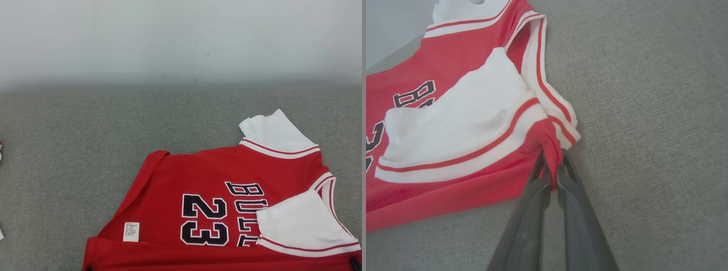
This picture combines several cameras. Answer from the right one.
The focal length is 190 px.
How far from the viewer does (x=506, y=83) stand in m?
0.162

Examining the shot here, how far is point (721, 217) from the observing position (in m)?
0.083

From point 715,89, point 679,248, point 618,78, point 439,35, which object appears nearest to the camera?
point 679,248

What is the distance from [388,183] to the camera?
16.7cm

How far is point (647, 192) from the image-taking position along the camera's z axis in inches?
3.97

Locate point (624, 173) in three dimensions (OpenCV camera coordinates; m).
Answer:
(0.048, 0.024, 0.110)

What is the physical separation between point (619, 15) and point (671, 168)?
14.8 centimetres

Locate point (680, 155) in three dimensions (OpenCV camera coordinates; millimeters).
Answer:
(79, 11, 102)

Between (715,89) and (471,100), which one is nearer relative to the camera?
(715,89)

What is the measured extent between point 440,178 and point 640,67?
0.180 meters

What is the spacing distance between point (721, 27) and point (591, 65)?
0.099 metres

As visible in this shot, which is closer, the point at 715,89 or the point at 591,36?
the point at 715,89

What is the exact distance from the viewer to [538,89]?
6.19 inches

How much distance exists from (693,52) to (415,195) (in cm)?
24.6

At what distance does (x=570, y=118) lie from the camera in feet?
0.438

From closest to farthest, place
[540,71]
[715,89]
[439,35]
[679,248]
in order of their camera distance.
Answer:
[679,248], [715,89], [540,71], [439,35]

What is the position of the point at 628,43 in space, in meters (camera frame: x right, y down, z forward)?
(0.067, -0.076, 0.151)

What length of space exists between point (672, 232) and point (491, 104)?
153 millimetres

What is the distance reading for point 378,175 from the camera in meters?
0.172

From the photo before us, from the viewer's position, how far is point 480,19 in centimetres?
23.2

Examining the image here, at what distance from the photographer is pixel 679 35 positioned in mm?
137

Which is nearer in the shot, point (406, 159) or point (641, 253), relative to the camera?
point (641, 253)

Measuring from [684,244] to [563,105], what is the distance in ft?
0.374
